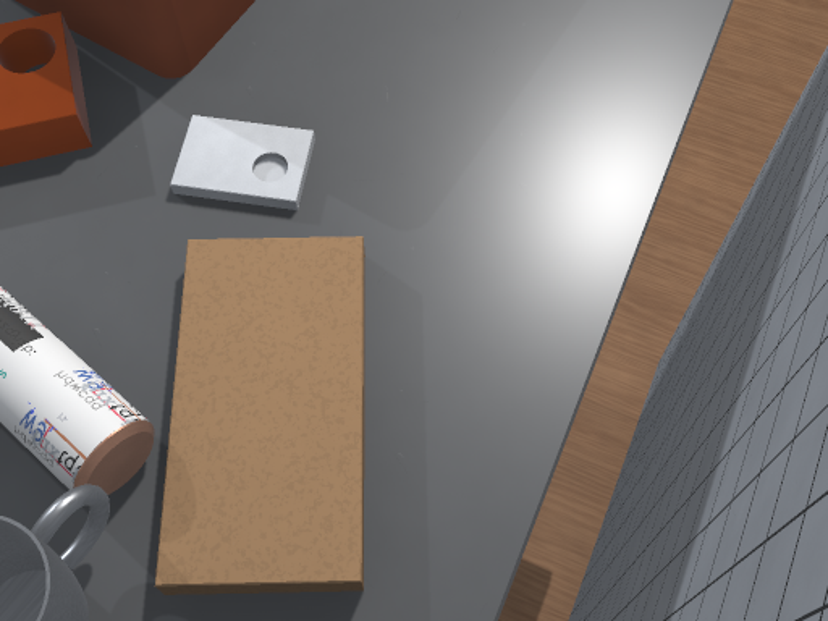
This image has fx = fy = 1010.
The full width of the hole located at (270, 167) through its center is 2 cm.
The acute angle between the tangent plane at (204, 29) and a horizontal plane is 90 degrees.
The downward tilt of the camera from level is 63 degrees.
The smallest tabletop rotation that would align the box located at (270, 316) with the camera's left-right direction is 89 degrees.
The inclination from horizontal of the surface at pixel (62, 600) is 89 degrees.
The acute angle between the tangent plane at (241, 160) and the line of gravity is 90 degrees.
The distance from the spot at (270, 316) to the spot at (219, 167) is 12 cm.
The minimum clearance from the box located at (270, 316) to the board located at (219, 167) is 3 cm.
